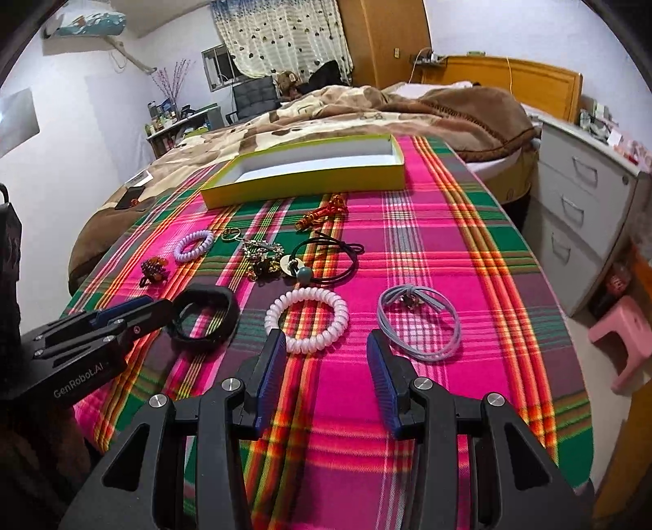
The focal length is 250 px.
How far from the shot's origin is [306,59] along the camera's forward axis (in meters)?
1.945

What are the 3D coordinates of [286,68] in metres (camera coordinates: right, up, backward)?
(-0.395, 2.160, -1.966)

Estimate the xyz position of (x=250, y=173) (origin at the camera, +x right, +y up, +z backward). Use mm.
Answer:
(-135, 182, -421)

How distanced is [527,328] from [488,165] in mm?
668

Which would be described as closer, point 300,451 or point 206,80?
point 300,451

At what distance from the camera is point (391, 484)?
8.5 cm

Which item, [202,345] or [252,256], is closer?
[202,345]

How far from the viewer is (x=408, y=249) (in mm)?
204

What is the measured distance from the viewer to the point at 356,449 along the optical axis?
10.2cm

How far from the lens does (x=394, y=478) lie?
0.087 m

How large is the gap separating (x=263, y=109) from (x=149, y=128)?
4.048 ft

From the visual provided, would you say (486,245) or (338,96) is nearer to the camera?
(486,245)

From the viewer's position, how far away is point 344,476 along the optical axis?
3.62 inches

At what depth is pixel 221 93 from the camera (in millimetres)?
2053

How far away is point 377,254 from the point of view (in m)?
0.205

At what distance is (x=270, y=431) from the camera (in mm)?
114

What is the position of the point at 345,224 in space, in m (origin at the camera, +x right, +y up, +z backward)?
(0.021, 0.048, -0.245)

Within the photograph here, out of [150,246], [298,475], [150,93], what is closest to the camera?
[298,475]

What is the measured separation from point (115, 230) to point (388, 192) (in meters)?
0.753

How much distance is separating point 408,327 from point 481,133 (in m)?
0.800

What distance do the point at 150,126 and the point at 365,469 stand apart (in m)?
2.975

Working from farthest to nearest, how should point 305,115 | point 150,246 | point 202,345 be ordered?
point 305,115 > point 150,246 > point 202,345

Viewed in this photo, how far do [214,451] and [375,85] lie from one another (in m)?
2.306
